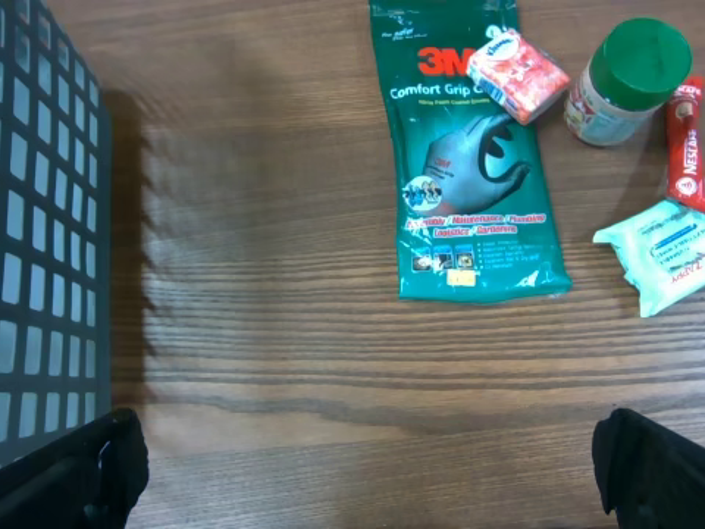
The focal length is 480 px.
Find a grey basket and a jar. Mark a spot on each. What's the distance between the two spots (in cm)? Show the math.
Grey basket: pixel (9, 130), depth ≈ 26.4 cm
Jar: pixel (638, 66), depth ≈ 34.6 cm
Difference in the image plane ≈ 40.3 cm
Depth difference = 34.6 − 26.4 = 8.2 cm
Total distance = √(difference in the image plane² + depth difference²) = √(40.3² + 8.2²) = 41.1 cm
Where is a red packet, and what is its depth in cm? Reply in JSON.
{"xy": [685, 171], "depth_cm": 37.8}
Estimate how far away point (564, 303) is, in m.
0.39
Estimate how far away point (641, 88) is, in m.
0.34
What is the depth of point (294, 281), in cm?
39.7
